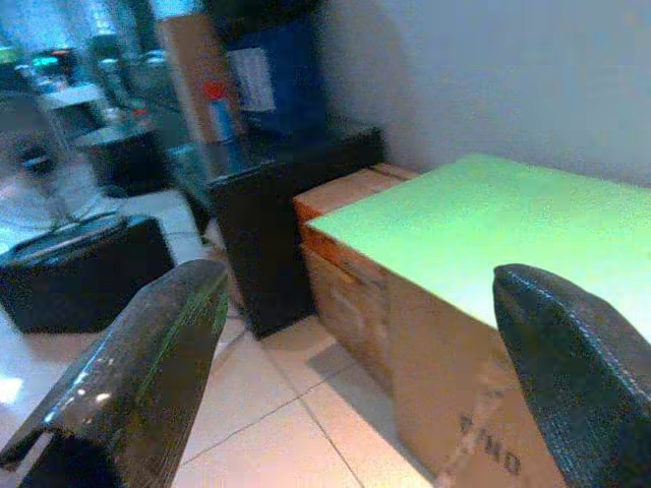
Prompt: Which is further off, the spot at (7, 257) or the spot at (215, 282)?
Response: the spot at (7, 257)

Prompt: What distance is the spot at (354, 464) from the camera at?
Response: 34.7 inches

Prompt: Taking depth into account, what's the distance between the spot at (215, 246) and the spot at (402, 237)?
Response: 26.1 inches

